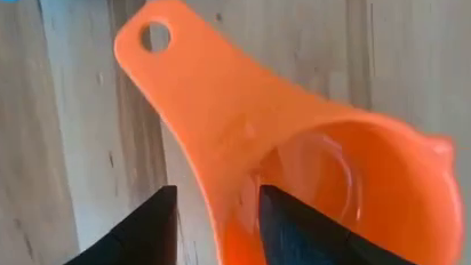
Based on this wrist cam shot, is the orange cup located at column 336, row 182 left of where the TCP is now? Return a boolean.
false
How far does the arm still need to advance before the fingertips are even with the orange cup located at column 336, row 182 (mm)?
Around 49 mm forward.
